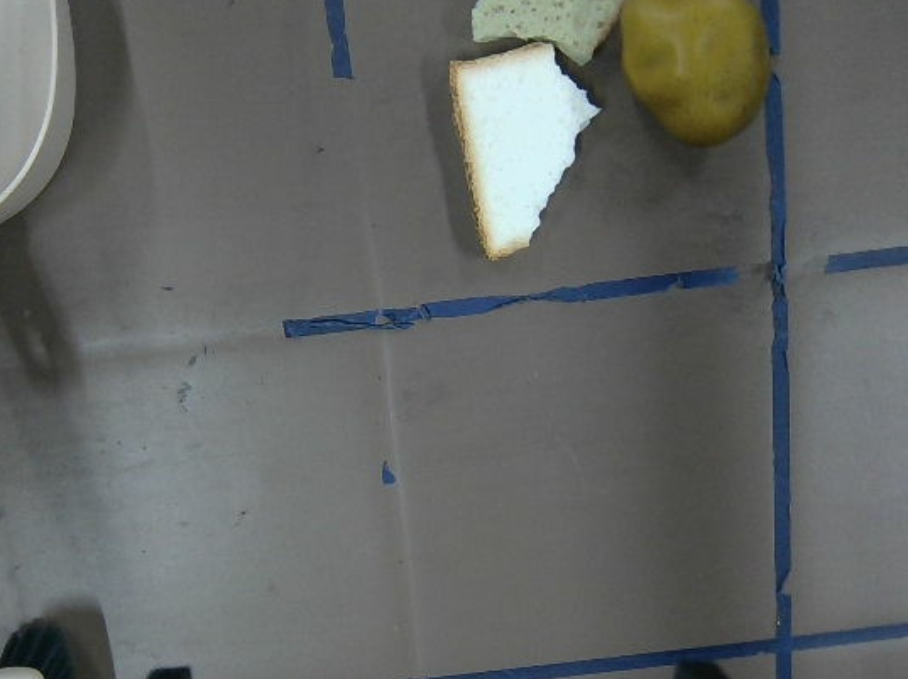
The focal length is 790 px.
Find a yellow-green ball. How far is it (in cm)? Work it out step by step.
Location: (694, 63)
Endpoints: (623, 70), (770, 70)
Apparent size = 770 - 623 = 147 px
Physical size ~ 7.1 cm
Depth = focal length * physical size / apparent size = 790 * 7.1 / 147 = 38.2 cm
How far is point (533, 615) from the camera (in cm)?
49.7
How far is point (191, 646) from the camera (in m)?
0.499
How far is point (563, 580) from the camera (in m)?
0.492
